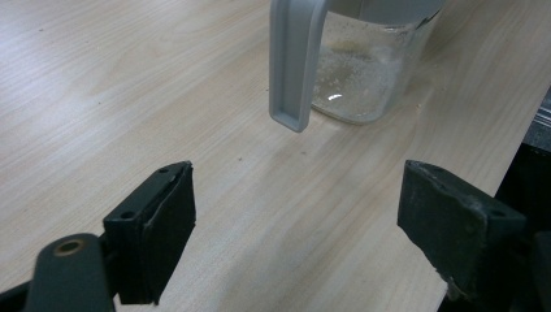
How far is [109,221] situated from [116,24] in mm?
261

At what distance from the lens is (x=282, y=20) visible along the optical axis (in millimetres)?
114

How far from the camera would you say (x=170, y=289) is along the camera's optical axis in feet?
0.422

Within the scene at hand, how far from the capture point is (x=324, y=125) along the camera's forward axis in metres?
0.182

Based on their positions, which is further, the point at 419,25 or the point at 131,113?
the point at 131,113

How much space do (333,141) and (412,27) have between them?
7.4 centimetres

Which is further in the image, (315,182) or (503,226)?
(315,182)

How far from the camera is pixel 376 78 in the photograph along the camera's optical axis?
14.8 cm

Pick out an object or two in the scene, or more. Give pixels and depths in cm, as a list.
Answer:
- jar [363,64]: 14.2 cm
- lid [295,61]: 12.3 cm

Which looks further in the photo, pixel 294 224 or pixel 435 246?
pixel 294 224

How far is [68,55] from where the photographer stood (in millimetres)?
233

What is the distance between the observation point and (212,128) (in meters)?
0.184

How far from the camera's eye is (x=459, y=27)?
240mm

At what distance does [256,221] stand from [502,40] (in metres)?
0.248

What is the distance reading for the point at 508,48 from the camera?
22.3 centimetres

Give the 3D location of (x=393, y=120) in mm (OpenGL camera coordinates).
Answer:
(76, 23, -183)

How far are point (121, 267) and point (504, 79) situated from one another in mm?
257

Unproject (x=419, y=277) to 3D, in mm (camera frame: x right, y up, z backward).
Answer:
(66, -56, -129)
